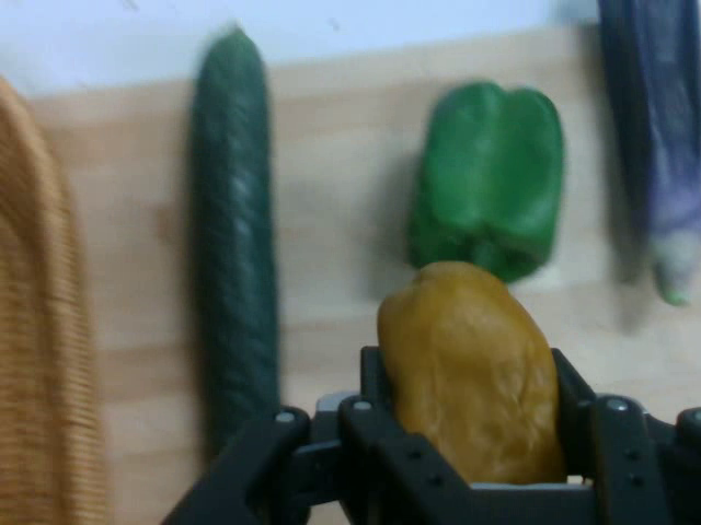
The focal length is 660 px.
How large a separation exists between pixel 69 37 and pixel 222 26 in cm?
8.7

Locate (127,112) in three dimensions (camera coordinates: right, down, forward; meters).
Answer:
(-0.116, -0.078, 0.348)

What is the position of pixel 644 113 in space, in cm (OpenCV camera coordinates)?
(13.7, -7.0, 31.4)

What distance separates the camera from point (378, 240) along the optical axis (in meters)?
0.327

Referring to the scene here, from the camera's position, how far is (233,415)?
281mm

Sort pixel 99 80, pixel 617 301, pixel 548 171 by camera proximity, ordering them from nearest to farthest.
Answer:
pixel 548 171 → pixel 617 301 → pixel 99 80

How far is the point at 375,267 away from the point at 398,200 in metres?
0.037

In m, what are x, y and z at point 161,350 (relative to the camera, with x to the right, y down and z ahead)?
(-0.090, 0.042, 0.315)

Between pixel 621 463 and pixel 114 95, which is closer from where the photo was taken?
pixel 621 463

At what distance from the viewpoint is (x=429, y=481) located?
0.332 feet

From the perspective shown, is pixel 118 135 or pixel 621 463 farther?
pixel 118 135

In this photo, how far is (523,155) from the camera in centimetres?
28.4

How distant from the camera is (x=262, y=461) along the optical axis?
116mm

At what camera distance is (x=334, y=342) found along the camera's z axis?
0.314m

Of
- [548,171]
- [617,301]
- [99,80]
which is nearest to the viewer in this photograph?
[548,171]

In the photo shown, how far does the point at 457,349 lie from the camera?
0.158 metres

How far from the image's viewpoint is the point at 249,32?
38.0 cm

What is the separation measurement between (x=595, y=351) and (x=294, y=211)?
15.9cm

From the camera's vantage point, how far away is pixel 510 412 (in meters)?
0.148

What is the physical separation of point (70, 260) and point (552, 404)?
0.648ft

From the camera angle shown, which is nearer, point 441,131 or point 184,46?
point 441,131

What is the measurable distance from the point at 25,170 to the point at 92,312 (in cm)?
8.1

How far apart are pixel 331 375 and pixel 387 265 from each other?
60 millimetres
